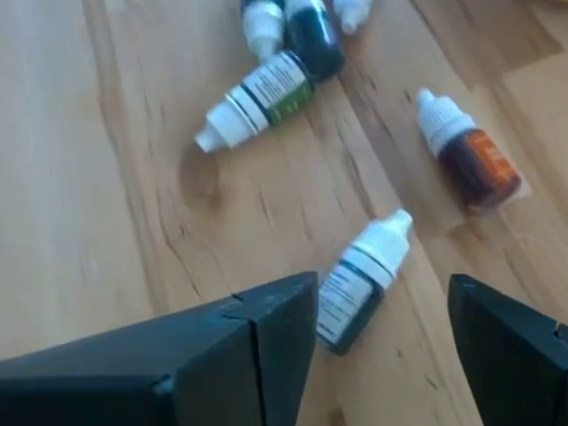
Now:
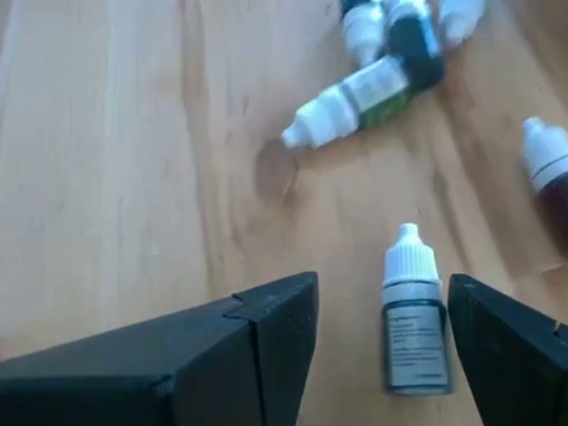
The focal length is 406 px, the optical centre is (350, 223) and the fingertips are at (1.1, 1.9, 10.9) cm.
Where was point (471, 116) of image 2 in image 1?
[372, 94]
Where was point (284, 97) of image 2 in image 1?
[195, 102]
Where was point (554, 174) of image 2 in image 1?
[445, 138]
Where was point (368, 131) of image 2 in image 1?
[278, 124]
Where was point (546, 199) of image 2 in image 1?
[443, 162]
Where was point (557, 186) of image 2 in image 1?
[449, 149]
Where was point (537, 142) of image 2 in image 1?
[428, 111]
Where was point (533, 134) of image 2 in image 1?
[425, 104]
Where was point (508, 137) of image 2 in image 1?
[409, 109]
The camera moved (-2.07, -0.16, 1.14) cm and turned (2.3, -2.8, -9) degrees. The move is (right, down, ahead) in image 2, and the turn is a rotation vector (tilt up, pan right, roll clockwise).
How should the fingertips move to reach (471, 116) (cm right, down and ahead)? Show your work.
Match in image 1: (372, 94)
Lens distortion: small
Corrected for the turn = (372, 94) rotated by (-2.3, 2.8, 9) degrees = (410, 118)
Shift in x = 410 - 471 = -61 px
Pixels from centre = 410 - 350 = 60 px
Depth = (focal length · move right - pixels from centre · move ahead) / shift = (406 · (-2.07) - 60 · 1.14) / (-61) = (-840.42 - 68.4) / (-61) = -908.82 / (-61) = 14.9 cm
Right of the camera = (x - centre x) · depth / focal length = (471 - 350) · 14.9 / 406 = 4.4 cm
Down from the camera = (y - centre y) · depth / focal length = (116 - 223) · 14.9 / 406 = -3.9 cm
From the fingertips = (right, down, depth) - fingertips = (4.4, -3.9, 14.9) - (1.1, 1.9, 10.9) = (3.3, -5.8, 4.0) cm
Is that point where the fingertips would close? no
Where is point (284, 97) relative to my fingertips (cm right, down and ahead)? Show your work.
Match in image 1: (195, 102)
Lens distortion: small
Corrected for the turn = (195, 102) rotated by (-2.3, 2.8, 9) degrees = (238, 101)
Shift in x = 238 - 284 = -46 px
Pixels from centre = 238 - 350 = -112 px
Depth = (focal length · move right - pixels from centre · move ahead) / shift = (406 · (-2.07) - (-112) · 1.14) / (-46) = (-840.42 - (-127.68)) / (-46) = -712.74 / (-46) = 15.5 cm
Right of the camera = (x - centre x) · depth / focal length = (284 - 350) · 15.5 / 406 = -2.5 cm
Down from the camera = (y - centre y) · depth / focal length = (97 - 223) · 15.5 / 406 = -4.8 cm
From the fingertips = (right, down, depth) - fingertips = (-2.5, -4.8, 15.5) - (1.1, 1.9, 10.9) = (-3.6, -6.7, 4.6) cm
Is that point where the fingertips would close? no
